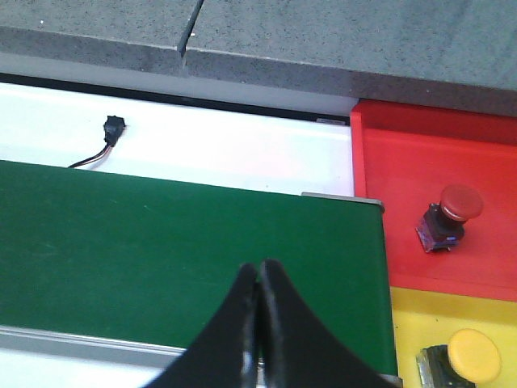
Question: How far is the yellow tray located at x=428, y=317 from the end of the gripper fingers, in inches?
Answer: 12.8

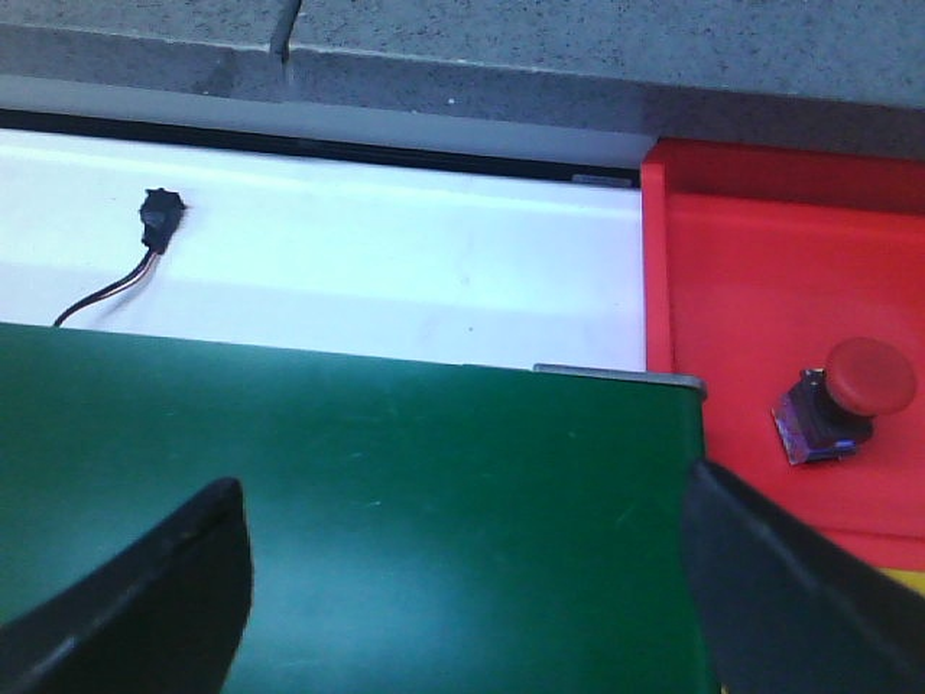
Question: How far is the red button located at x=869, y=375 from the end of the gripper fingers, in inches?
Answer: 10.5

